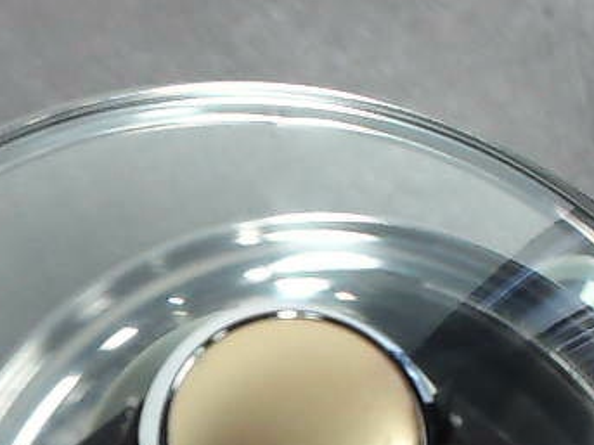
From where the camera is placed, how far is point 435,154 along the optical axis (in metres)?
0.202

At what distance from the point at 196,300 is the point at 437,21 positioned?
17.42 inches

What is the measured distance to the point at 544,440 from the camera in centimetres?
16.5

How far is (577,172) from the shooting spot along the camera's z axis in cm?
49.5

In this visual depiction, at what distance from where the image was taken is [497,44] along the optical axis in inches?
22.15

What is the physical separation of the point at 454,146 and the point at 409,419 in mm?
101

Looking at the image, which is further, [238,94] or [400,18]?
[400,18]

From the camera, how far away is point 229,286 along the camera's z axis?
18.3cm

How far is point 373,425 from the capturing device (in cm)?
11.4

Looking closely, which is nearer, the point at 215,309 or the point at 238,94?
the point at 215,309

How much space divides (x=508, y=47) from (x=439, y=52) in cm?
5.0

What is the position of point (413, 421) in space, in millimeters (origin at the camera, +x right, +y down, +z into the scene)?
(17, 29, 115)

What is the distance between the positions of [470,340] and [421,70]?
0.395 m

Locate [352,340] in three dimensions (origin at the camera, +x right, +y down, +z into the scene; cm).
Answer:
(0.9, 1.8, 12.0)

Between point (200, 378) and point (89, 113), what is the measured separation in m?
0.097

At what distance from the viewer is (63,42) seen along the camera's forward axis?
21.41 inches

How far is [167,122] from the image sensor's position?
0.199m

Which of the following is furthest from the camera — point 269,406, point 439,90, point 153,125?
point 439,90

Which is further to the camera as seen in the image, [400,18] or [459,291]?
[400,18]

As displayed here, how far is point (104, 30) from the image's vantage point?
0.553 m

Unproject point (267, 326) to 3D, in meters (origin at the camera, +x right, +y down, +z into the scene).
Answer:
(-0.005, 0.016, 0.121)

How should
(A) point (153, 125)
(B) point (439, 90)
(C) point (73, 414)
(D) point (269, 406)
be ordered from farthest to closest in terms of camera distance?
(B) point (439, 90) > (A) point (153, 125) > (C) point (73, 414) > (D) point (269, 406)
